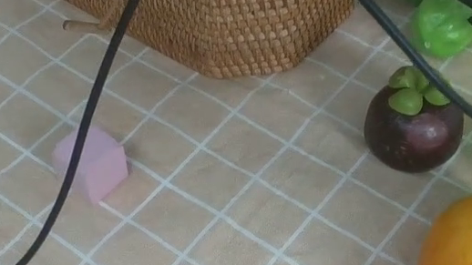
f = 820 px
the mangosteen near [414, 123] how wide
6.2 centimetres
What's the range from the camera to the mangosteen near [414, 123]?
52.8 centimetres
